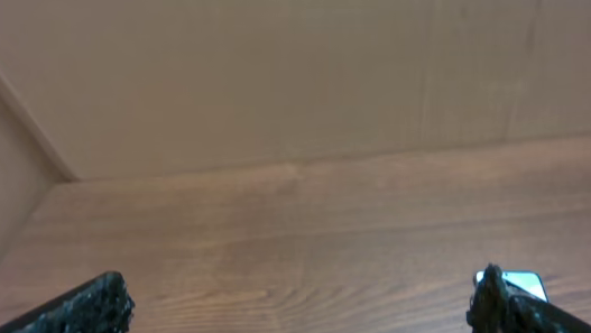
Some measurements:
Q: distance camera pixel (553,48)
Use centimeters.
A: 51.4 centimeters
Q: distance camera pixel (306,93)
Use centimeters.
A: 59.1 centimeters
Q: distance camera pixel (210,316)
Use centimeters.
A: 48.8 centimeters
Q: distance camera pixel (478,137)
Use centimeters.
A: 62.7 centimeters
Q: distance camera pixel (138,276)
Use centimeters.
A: 55.8 centimeters
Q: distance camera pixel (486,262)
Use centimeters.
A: 47.2 centimeters
